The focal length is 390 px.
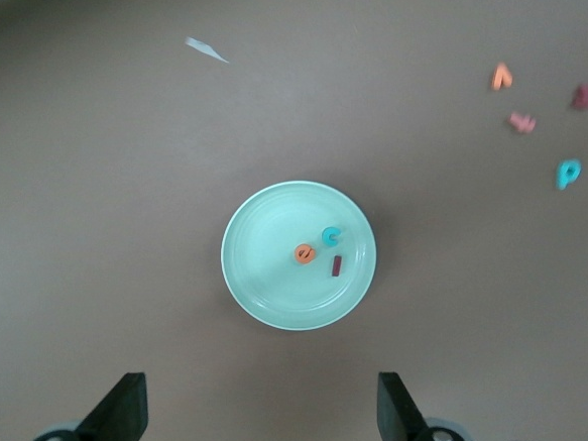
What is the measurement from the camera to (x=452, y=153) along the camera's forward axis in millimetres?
507

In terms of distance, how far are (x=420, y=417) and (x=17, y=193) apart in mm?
560

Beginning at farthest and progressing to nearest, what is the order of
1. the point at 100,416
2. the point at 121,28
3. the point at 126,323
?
the point at 126,323 → the point at 121,28 → the point at 100,416

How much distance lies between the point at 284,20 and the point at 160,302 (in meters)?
0.395

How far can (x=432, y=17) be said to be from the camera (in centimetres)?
47.9

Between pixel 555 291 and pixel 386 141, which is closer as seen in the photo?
pixel 386 141

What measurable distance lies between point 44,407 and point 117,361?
133 millimetres

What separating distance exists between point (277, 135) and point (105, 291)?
313 millimetres

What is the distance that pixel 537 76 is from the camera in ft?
1.619

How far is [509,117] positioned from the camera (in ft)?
1.642

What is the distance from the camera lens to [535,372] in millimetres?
562

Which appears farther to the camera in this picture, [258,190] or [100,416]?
[258,190]

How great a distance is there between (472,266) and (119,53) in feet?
1.742

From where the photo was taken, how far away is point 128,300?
0.527 meters

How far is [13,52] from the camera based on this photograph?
1.546 ft

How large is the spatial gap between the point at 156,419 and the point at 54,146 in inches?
15.91

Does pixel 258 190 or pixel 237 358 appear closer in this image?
pixel 258 190

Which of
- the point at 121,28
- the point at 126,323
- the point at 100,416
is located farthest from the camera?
the point at 126,323

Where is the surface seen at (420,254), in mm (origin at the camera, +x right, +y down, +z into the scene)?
(170, 47, 528)

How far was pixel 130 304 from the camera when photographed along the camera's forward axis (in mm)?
528

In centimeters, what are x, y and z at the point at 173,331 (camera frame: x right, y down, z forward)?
(-16.7, 15.5, 53.7)

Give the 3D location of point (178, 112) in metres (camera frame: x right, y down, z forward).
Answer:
(-0.145, -0.134, 0.488)

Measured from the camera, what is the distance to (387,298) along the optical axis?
0.537 metres
